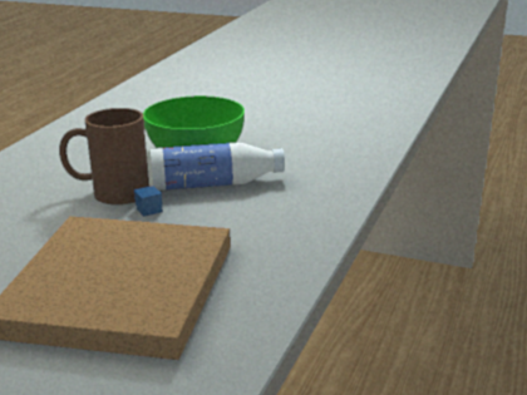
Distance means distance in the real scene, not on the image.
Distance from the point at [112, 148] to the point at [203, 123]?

Around 9.5 inches.

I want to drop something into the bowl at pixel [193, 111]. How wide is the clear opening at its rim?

Around 5.3 inches.

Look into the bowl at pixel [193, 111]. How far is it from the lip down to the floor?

Around 2.3 inches.

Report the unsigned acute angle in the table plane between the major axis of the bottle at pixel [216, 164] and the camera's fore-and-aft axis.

Around 81 degrees.

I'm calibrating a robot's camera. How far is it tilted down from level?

Around 25 degrees.

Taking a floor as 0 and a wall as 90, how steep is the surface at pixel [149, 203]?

Around 89 degrees.

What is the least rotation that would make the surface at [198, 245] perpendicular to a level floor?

Around 90 degrees.

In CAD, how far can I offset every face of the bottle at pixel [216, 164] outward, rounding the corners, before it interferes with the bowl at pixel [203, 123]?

Around 0.6 inches.

